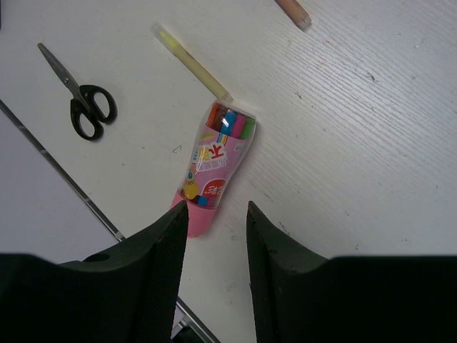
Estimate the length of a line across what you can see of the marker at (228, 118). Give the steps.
Real span ≈ 2.0 cm
Endpoints: (224, 133), (231, 111)
Span in the image = √((231 - 224)² + (133 - 111)²) = 23 px
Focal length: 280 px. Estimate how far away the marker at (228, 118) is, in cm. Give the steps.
Depth = focal length · real span / span in the image = 280 · 2.0 / 23 = 24.3 cm
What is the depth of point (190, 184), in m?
0.26
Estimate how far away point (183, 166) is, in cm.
30.1
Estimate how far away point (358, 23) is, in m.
0.23
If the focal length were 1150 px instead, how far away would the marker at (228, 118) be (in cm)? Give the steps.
Depth = focal length · real span / span in the image = 1150 · 2.0 / 23 = 100.0 cm
